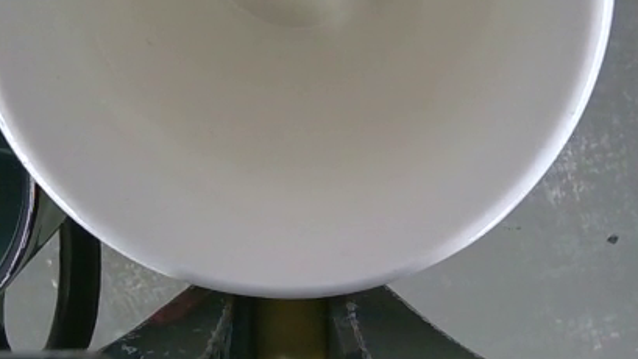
(1) Distance the end effector must still advance to draw even with the cream mug at (287, 8)? (in centimetres) Just the number.
Solution: 4.3
